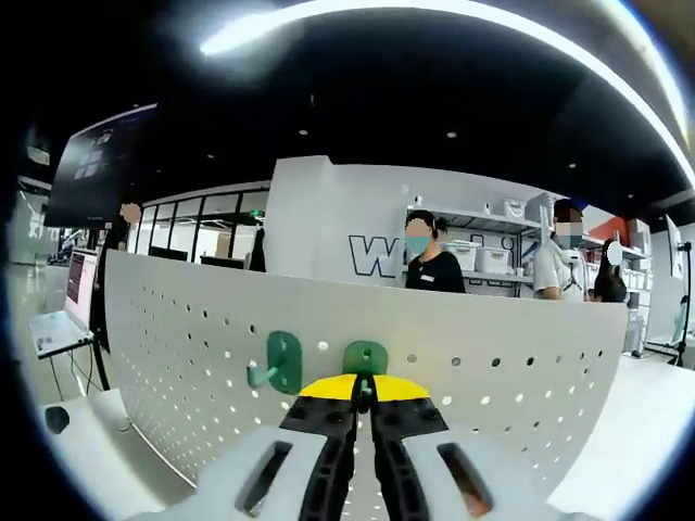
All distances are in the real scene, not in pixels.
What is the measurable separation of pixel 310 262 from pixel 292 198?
0.86 metres

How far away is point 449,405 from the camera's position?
0.11 m

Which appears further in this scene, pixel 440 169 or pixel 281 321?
pixel 440 169

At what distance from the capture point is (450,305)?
4.60 inches

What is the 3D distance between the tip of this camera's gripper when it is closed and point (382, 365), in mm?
9

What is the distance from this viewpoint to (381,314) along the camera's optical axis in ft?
0.41

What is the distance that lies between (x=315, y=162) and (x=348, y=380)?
3035 millimetres

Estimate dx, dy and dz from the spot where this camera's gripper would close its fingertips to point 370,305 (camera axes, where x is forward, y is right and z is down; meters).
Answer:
(-0.003, -0.006, -0.034)

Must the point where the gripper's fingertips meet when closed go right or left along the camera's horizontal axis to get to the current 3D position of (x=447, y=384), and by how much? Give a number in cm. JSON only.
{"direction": "right", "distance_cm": 3.9}

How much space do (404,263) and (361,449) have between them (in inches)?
77.96

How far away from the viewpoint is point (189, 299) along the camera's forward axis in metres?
0.15

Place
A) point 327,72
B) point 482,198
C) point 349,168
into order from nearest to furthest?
point 327,72, point 482,198, point 349,168

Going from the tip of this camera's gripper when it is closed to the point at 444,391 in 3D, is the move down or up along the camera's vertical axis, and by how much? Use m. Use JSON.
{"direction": "down", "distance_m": 0.018}

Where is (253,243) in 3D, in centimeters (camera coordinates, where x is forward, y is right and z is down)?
(257.5, -130.7, -27.2)

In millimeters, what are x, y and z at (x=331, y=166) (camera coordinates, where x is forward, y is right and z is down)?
(2814, -384, -1312)

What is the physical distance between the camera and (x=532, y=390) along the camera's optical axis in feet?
0.33

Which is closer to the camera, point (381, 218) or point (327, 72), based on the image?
point (327, 72)

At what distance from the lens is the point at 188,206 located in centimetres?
374.2

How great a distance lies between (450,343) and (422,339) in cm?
1.6

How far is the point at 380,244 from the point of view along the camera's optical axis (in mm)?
2687

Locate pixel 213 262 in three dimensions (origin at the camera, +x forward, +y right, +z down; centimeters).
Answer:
(324.5, -244.6, -6.4)

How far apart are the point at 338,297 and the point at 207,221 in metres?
4.63

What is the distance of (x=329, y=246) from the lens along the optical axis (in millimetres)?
2760

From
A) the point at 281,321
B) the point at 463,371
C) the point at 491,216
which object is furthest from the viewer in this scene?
the point at 491,216

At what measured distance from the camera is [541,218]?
1816 mm

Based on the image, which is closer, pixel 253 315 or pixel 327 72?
pixel 253 315

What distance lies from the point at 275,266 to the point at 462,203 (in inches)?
94.44
